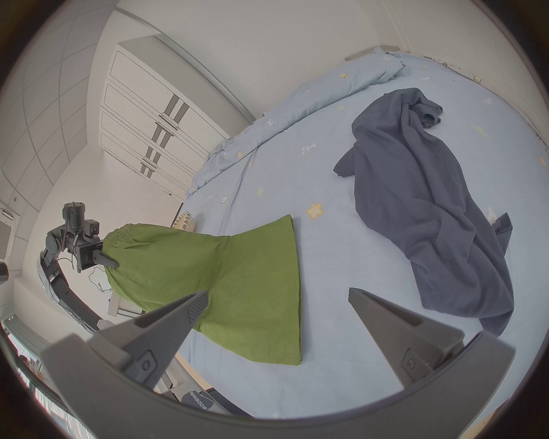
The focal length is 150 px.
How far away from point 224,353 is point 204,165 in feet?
3.994

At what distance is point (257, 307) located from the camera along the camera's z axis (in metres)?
0.263

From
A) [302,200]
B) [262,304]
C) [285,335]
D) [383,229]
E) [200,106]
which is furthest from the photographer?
[200,106]

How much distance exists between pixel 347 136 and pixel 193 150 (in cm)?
157.5

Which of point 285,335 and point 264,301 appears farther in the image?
point 264,301

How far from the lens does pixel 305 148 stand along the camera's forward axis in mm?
435

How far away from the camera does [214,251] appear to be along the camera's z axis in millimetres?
383

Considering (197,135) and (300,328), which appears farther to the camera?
(197,135)

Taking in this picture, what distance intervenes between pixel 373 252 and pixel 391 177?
0.120m

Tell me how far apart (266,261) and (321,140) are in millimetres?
379

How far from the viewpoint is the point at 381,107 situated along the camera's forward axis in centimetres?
24.1

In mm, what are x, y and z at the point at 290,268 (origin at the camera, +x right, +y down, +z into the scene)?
(31, 91, 267)

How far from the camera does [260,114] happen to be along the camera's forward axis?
1.472m

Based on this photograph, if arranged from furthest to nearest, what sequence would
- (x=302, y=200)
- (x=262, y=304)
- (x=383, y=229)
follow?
(x=302, y=200), (x=262, y=304), (x=383, y=229)

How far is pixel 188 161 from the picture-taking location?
1516 mm

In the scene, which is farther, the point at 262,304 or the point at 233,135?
the point at 233,135

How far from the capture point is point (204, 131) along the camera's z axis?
1179 millimetres

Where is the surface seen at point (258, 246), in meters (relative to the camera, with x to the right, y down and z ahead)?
(-0.035, 0.063, 0.340)

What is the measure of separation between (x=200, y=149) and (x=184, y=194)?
101.9 centimetres

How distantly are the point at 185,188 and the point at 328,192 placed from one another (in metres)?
2.207

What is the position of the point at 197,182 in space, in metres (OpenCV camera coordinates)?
(-0.604, -0.292, 1.072)

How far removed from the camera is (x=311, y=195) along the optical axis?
326 mm

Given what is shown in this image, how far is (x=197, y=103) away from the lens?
97.1 cm
